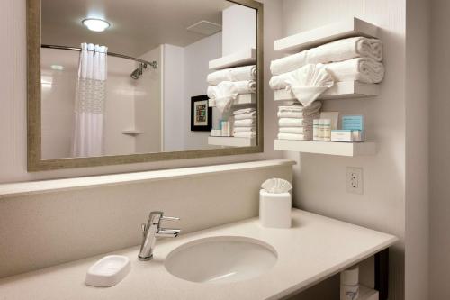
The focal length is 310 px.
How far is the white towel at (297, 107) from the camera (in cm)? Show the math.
Endpoints: (278, 109), (321, 105)
Physical span ≈ 20.4 cm
Span in the image = √((321 − 278)² + (109 − 105)²) = 43 px
Distance from the camera = focal length × physical span / span in the image = 310 × 20.4 / 43 = 147.1 cm
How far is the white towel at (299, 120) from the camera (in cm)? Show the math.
Endpoints: (278, 121), (316, 117)
Physical span ≈ 17.7 cm
Span in the image = √((316 − 278)² + (121 − 117)²) = 38 px
Distance from the camera = focal length × physical span / span in the image = 310 × 17.7 / 38 = 144.4 cm
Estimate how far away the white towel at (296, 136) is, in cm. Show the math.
Endpoints: (277, 136), (312, 138)
Physical span ≈ 16.0 cm
Span in the image = √((312 − 277)² + (138 − 136)²) = 35 px
Distance from the camera = focal length × physical span / span in the image = 310 × 16.0 / 35 = 141.7 cm
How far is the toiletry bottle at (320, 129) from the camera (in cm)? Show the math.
Endpoints: (320, 118), (320, 140)
Physical span ≈ 9.4 cm
Span in the image = 140 − 118 = 22 px
Distance from the camera = focal length × physical span / span in the image = 310 × 9.4 / 22 = 132.5 cm
